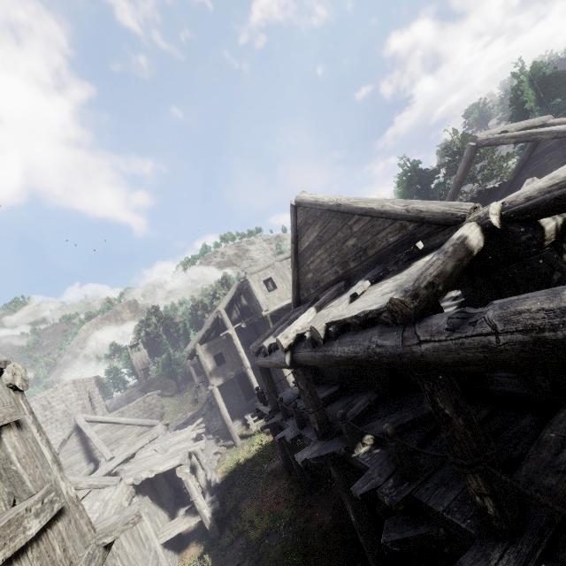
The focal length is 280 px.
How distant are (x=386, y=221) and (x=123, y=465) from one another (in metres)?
15.6

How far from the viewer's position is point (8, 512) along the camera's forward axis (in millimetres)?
3158

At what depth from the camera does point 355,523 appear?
21.6 feet

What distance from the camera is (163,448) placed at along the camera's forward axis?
14016mm

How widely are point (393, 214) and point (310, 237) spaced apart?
11.4ft

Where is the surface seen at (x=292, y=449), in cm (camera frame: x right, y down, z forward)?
(36, 640, 1086)

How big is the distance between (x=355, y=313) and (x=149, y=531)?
13835mm

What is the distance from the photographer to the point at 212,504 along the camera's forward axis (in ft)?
42.3

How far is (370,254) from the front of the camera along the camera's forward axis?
685 centimetres

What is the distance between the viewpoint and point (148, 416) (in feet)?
91.5

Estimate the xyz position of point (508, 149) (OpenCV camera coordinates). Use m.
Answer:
(52.75, -31.07, 66.06)

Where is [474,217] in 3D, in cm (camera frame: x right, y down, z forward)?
(295, -100, 436)

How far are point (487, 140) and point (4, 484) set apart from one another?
16649 mm

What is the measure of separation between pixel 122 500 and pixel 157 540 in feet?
8.86

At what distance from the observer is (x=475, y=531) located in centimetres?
320

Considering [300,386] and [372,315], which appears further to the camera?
[300,386]

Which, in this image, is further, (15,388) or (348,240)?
(348,240)

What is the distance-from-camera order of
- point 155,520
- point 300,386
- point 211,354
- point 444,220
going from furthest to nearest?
1. point 211,354
2. point 155,520
3. point 300,386
4. point 444,220

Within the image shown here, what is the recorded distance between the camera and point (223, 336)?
21.9m

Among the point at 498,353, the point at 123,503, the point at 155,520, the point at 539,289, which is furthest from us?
the point at 155,520

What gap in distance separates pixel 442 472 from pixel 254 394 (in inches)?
926

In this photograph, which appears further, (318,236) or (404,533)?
(318,236)

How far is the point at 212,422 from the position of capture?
2747 cm
